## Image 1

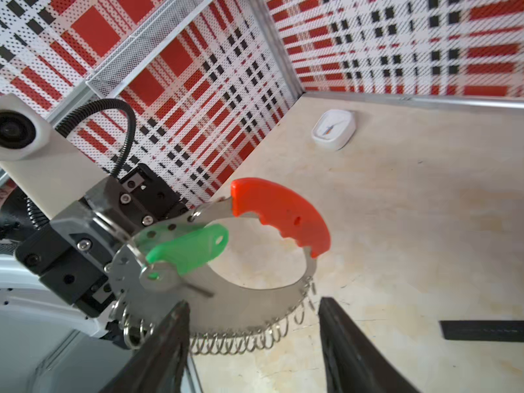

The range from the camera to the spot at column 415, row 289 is 0.331 metres.
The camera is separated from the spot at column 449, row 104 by 0.483 metres.
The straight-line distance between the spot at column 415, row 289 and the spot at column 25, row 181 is 0.445 metres.
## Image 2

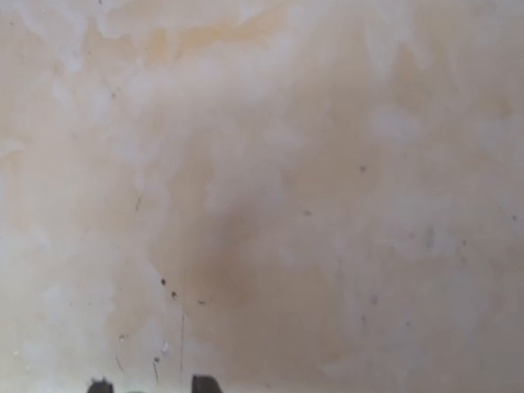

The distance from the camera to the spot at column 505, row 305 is 0.148 metres.
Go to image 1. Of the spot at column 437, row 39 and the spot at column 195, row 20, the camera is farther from the spot at column 195, row 20.
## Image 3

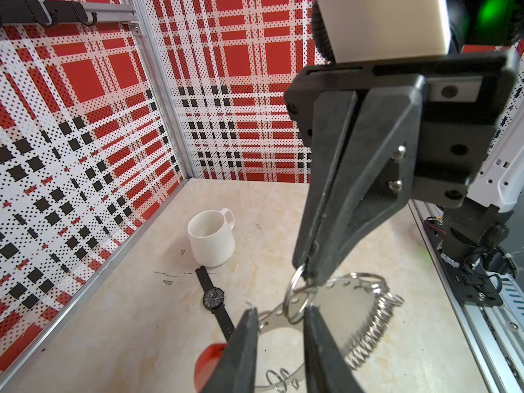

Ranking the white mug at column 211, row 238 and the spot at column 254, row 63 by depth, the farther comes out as the spot at column 254, row 63.
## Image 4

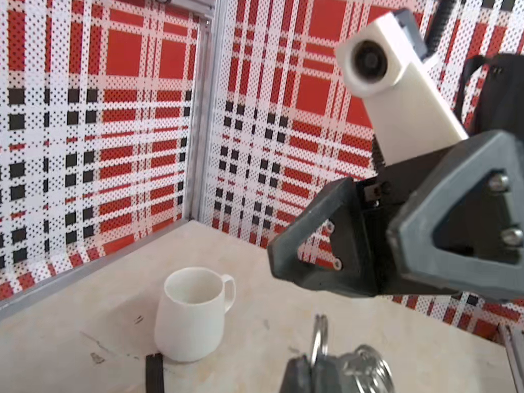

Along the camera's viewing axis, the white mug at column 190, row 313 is 0.463 metres out.
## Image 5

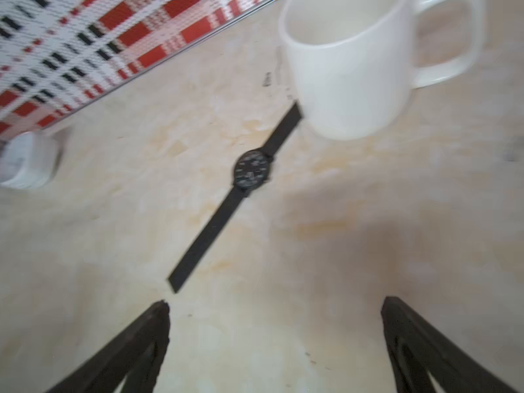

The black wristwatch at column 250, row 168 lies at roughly 0.222 metres from the camera.
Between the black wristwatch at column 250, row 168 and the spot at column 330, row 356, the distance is 0.157 metres.
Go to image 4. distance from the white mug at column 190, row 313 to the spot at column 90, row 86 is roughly 0.380 metres
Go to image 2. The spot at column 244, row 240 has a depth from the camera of 0.140 metres.
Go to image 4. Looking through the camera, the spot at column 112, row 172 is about 0.696 metres away.
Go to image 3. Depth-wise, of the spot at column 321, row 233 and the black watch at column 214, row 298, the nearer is the spot at column 321, row 233.
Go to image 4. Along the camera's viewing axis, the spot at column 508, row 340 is 0.598 metres out.
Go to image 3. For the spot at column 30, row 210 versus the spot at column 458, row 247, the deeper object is the spot at column 30, row 210.
